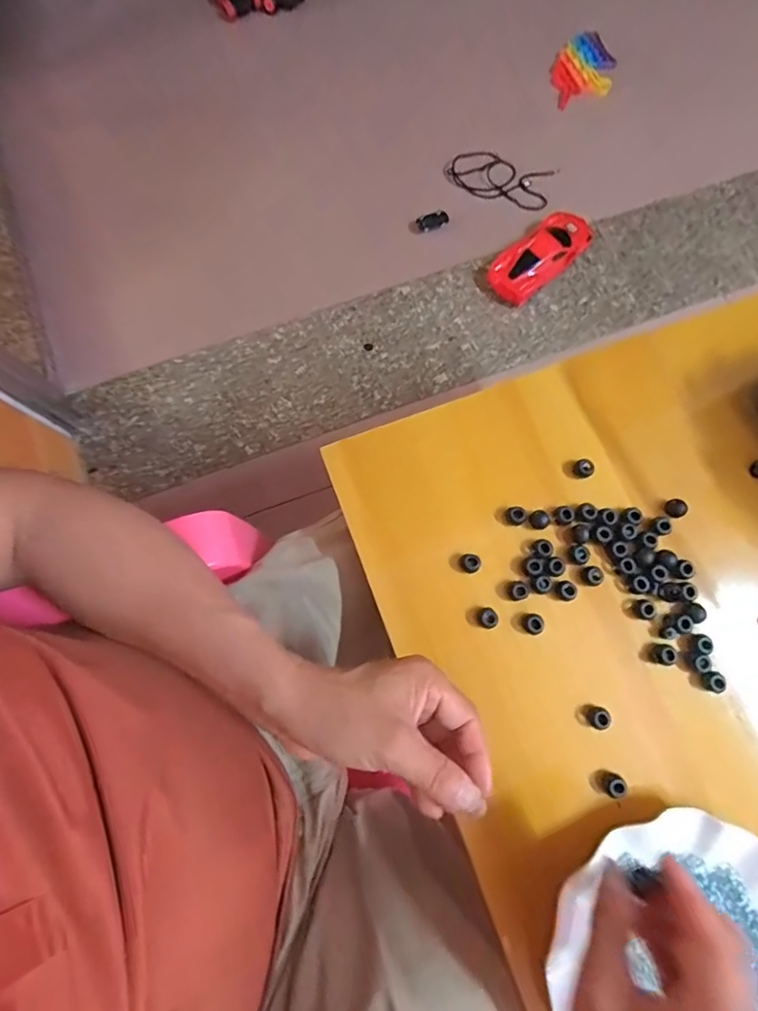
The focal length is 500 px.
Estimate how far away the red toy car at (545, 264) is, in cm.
99.8
